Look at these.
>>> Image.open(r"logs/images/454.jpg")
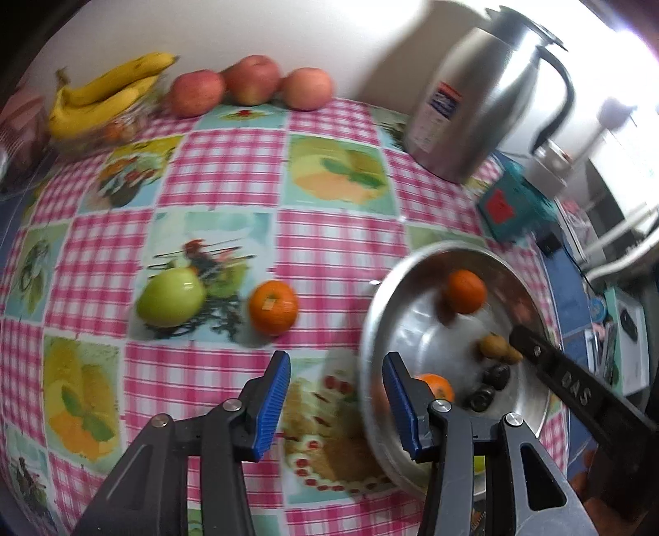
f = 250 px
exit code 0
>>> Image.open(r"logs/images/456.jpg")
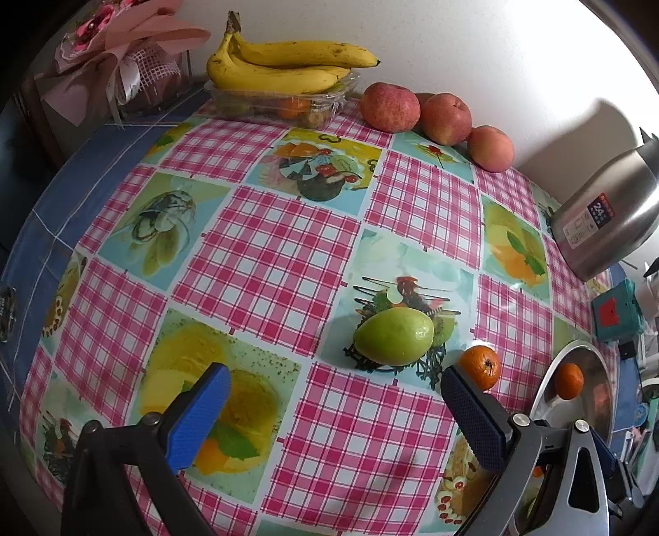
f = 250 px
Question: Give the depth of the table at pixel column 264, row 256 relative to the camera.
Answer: about 19.7 centimeters

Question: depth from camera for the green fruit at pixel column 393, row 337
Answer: about 15.2 centimeters

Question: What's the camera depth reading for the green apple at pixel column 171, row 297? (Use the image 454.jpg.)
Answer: about 14.0 centimeters

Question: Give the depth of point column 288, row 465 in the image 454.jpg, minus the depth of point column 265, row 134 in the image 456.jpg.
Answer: -10.6 centimeters

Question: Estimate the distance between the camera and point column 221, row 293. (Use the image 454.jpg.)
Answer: about 18.1 centimeters

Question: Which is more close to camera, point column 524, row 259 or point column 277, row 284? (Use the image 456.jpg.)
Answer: point column 277, row 284

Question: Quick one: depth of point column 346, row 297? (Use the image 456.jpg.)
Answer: about 19.3 centimeters

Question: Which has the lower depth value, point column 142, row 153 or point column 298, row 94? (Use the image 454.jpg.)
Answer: point column 142, row 153

